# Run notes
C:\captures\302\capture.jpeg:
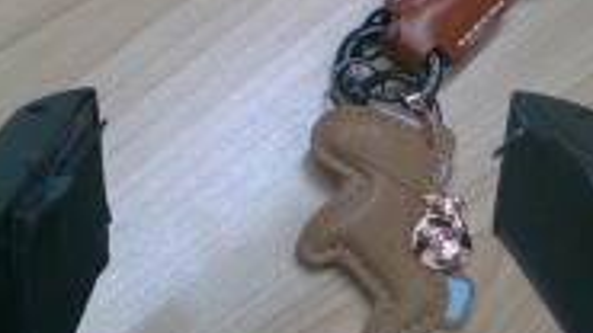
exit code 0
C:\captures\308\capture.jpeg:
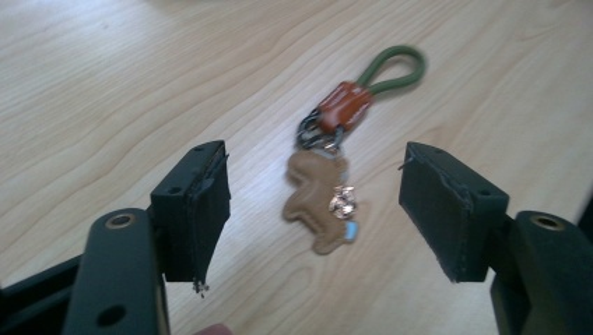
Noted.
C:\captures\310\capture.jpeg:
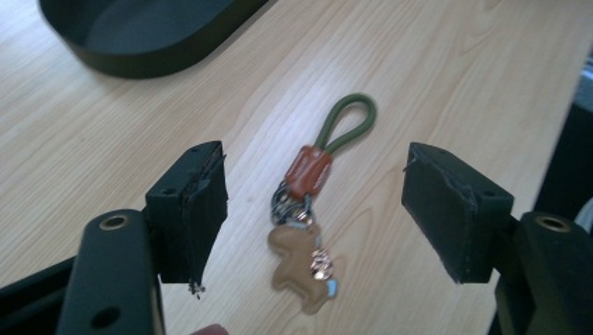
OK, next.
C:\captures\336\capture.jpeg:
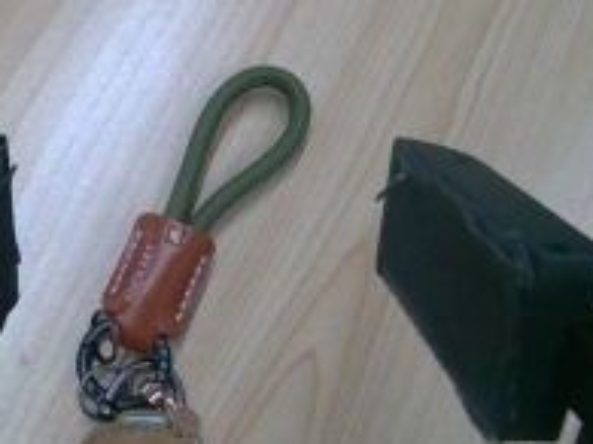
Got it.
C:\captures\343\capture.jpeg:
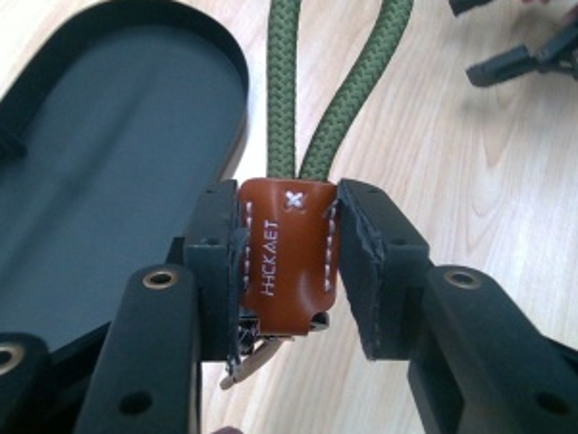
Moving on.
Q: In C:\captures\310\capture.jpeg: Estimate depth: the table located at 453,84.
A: 10.4 inches
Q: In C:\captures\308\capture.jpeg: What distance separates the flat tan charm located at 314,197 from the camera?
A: 6.5 inches
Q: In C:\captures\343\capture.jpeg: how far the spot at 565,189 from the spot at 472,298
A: 12.3 inches
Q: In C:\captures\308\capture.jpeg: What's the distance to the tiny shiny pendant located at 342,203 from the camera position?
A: 6.6 inches
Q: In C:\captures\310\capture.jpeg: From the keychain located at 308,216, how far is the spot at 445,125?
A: 5.5 inches
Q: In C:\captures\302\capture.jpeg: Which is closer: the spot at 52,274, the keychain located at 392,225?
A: The spot at 52,274
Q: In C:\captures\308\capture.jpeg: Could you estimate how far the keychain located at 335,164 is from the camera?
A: 6.9 inches
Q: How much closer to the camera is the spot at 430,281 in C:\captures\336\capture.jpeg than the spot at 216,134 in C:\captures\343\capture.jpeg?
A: 8.2 inches
